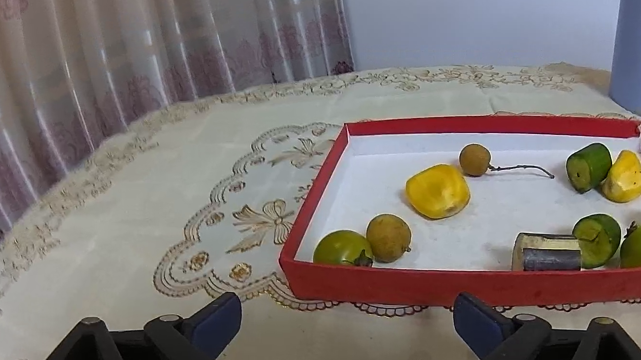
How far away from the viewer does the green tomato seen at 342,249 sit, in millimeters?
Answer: Depth: 202mm.
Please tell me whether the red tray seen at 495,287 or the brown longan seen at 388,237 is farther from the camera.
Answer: The brown longan, I'd say.
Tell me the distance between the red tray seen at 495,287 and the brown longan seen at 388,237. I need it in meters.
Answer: Approximately 0.070m.
